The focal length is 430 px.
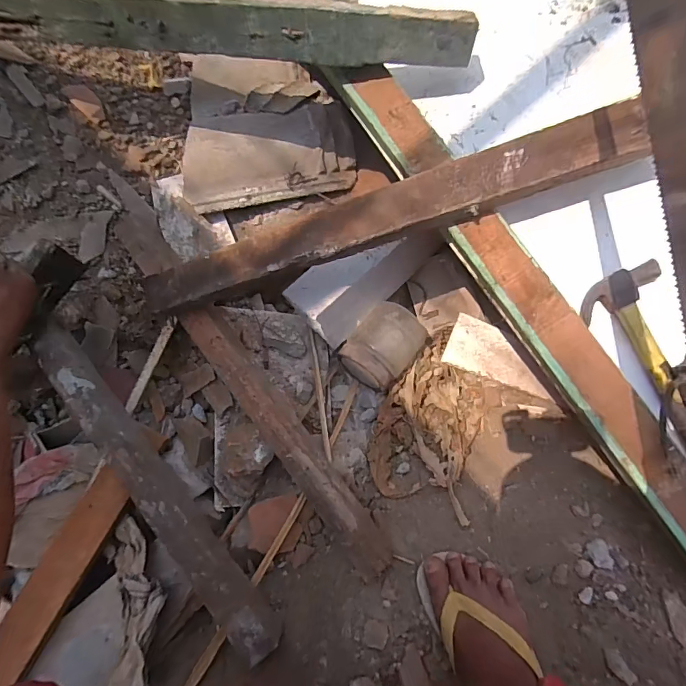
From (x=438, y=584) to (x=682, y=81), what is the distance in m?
0.526

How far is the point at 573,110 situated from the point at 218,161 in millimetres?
491

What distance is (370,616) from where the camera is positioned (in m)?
0.524

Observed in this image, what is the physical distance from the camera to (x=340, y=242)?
50.5 centimetres

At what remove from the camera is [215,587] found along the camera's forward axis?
1.643ft

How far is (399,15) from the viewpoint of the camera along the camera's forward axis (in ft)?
1.583

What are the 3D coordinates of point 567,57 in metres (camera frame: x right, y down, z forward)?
(0.283, -0.359, 0.538)

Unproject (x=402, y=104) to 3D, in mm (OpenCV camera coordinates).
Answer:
(75, -301, 539)

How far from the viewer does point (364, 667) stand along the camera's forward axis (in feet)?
1.646

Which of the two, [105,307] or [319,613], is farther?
[105,307]

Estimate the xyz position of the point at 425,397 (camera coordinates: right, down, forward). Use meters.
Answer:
(0.130, 0.085, 0.671)

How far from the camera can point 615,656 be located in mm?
478

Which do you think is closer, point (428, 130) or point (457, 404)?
point (428, 130)

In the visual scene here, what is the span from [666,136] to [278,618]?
0.590 m

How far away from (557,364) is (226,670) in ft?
1.824

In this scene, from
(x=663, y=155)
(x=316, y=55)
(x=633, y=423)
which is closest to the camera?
(x=663, y=155)

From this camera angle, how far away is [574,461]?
0.575m

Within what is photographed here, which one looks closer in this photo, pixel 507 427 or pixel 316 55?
pixel 316 55

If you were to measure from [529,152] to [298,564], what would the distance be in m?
0.599

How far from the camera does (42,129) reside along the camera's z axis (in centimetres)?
66.1

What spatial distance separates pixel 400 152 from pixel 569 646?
2.022 feet

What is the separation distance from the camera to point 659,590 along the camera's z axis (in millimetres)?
489

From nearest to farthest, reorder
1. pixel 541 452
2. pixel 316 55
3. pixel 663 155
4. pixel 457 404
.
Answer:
pixel 663 155 → pixel 316 55 → pixel 541 452 → pixel 457 404
